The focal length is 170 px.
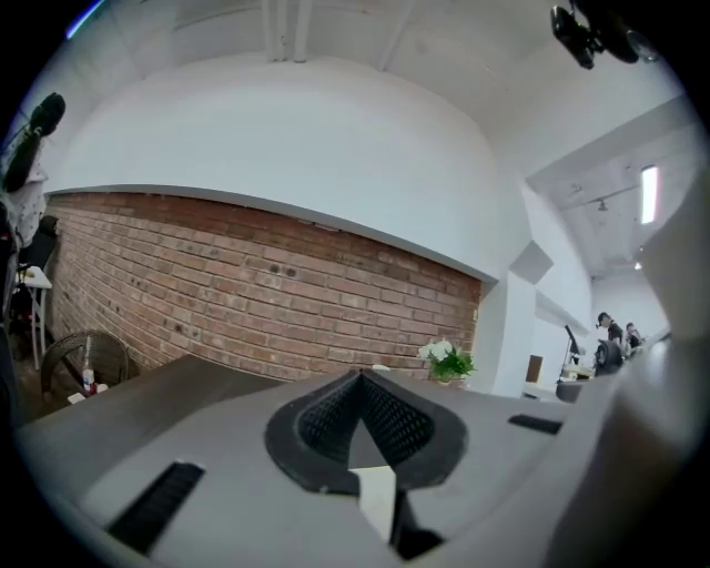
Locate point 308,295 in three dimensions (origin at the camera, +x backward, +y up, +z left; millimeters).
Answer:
(-664, -44, 196)

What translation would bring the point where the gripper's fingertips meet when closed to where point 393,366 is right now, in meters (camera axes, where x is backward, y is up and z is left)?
(-0.611, -0.327, -0.159)

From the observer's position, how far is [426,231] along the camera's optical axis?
2.213ft

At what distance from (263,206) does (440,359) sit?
35.21 inches

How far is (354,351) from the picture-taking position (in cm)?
68.5

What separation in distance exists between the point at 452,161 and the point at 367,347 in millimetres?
1141

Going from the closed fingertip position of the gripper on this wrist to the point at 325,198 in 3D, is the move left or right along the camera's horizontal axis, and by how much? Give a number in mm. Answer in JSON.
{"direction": "left", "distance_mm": 126}

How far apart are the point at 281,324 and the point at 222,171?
26.57 inches

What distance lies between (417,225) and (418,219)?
0.112 feet

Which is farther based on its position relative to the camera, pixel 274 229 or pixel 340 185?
pixel 274 229

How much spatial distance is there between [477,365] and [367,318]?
0.723 m

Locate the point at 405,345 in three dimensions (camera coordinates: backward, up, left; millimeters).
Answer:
(-746, -287, -227)

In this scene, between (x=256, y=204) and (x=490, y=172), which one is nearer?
(x=256, y=204)

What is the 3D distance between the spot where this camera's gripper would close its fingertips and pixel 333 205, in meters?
0.594

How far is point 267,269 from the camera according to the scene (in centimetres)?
63.2

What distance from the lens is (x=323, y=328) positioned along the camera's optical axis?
66.3 centimetres

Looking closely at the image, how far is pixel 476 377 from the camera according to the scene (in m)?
0.763

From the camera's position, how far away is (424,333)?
0.778 metres

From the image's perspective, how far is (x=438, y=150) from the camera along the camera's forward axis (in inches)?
30.30

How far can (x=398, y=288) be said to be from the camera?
0.765m

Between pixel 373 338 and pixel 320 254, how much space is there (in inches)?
16.97

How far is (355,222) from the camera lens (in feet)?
1.963

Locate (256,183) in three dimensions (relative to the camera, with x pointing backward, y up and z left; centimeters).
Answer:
(-51.9, 38.2, 37.8)

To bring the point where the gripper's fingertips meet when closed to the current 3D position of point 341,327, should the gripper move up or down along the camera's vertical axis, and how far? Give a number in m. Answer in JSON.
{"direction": "down", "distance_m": 0.127}

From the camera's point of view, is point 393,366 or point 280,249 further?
point 393,366
